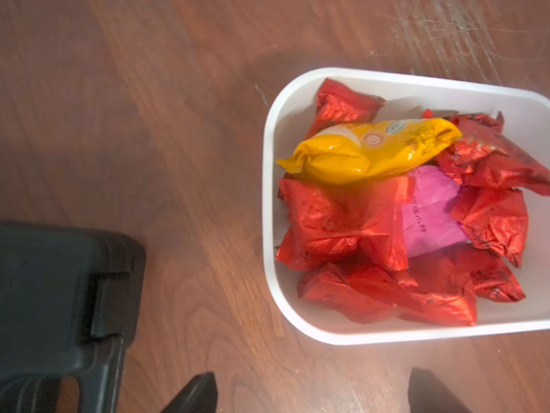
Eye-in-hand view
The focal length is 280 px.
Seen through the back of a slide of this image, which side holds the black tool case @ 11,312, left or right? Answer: Right
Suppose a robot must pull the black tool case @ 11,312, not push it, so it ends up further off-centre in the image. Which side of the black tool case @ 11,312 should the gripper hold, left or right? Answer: Left
